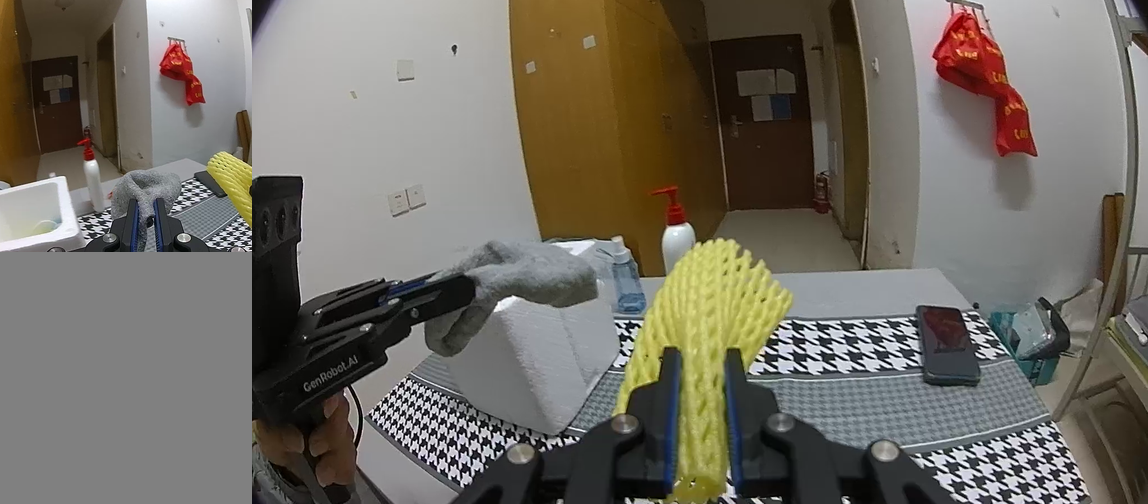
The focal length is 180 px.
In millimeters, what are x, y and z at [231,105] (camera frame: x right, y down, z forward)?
(1336, -310, 1974)

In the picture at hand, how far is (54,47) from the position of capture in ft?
11.294

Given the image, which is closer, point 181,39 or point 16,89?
point 181,39

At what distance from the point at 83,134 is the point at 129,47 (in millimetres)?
2637

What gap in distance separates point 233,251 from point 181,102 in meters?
1.674

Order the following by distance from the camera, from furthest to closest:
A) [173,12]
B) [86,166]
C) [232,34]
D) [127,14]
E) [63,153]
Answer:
[63,153], [232,34], [127,14], [173,12], [86,166]

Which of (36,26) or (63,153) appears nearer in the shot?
(36,26)

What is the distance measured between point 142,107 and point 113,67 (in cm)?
88.1

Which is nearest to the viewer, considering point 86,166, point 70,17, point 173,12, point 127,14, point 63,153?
point 86,166

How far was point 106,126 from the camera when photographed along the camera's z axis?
3007 mm

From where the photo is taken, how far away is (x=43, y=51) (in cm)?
335.9

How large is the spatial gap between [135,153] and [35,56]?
312.4 cm

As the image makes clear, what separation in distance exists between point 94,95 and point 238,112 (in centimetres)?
245.8

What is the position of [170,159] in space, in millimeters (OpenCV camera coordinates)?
(439, 323, 1673)

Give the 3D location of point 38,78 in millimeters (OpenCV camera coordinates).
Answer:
(-1892, -1081, 3415)

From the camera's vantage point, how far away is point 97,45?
2.748m

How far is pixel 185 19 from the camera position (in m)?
1.535

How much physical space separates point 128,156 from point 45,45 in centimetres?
313.1

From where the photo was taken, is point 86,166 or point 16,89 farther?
point 16,89

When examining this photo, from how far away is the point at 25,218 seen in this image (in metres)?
0.273

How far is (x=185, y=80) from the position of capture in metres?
1.558

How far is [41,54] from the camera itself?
3353mm

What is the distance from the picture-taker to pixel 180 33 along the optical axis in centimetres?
152.8
